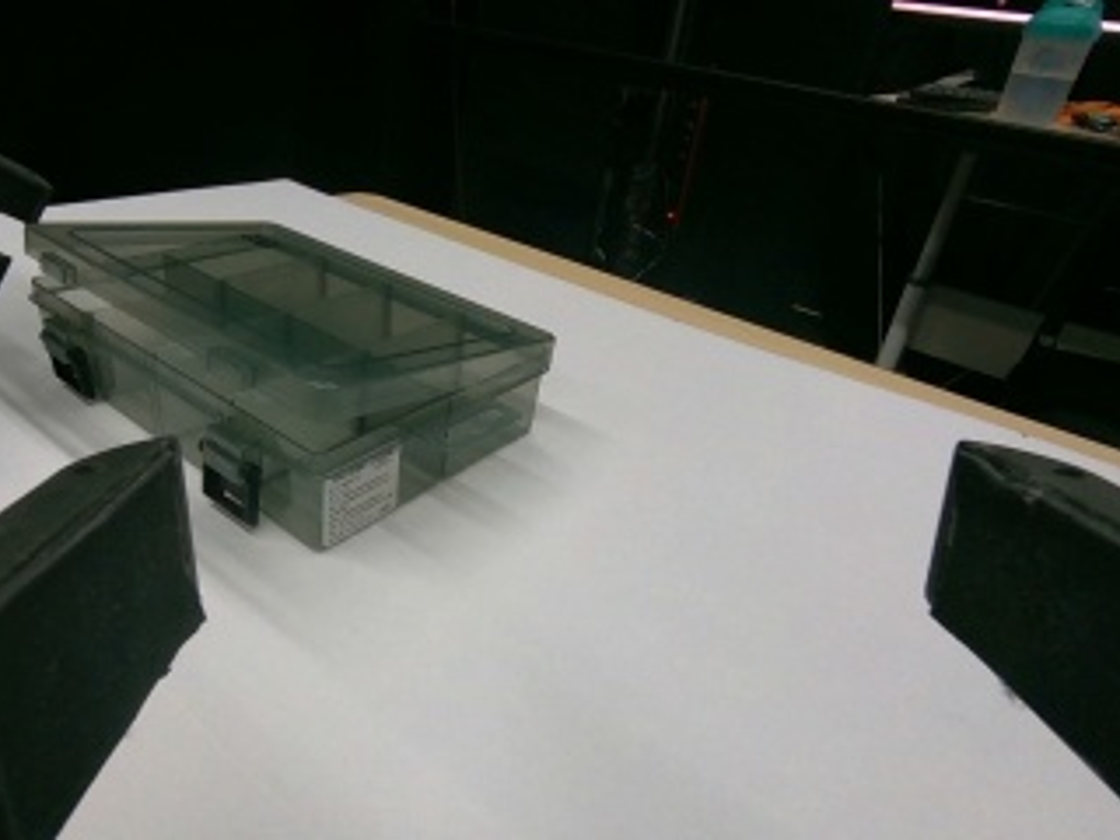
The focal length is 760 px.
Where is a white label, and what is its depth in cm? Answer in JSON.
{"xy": [358, 491], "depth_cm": 25.9}
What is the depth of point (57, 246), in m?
0.32
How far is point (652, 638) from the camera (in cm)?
24.3
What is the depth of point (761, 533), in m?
0.30
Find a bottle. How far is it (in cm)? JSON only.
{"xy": [1034, 106], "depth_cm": 107.4}
